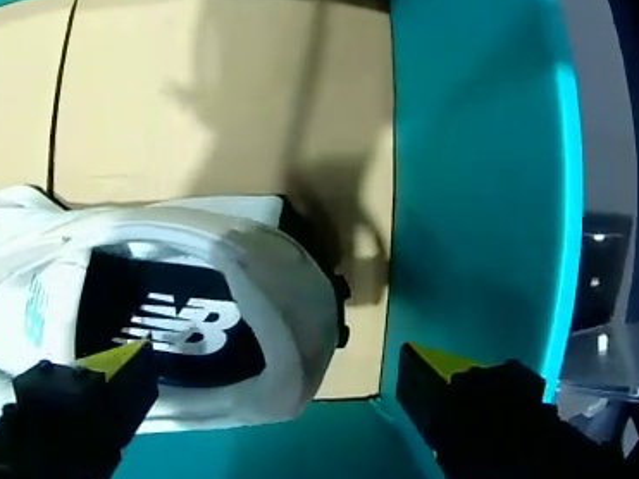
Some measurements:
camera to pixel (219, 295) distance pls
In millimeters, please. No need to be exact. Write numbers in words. One hundred sixty-two millimetres
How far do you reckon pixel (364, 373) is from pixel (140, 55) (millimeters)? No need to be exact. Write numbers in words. Two hundred forty-one millimetres
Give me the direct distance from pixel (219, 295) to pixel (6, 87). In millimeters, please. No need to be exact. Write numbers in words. Two hundred ten millimetres
